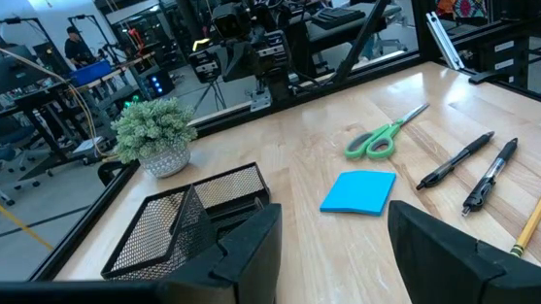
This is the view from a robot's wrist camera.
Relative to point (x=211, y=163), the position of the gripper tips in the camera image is lower.
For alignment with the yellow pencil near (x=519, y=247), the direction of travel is right.
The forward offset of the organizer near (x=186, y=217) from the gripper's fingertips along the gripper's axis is 15 cm.
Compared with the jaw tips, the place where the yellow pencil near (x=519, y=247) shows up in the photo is lower.
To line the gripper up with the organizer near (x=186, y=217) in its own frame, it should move 12 cm left and 9 cm down.
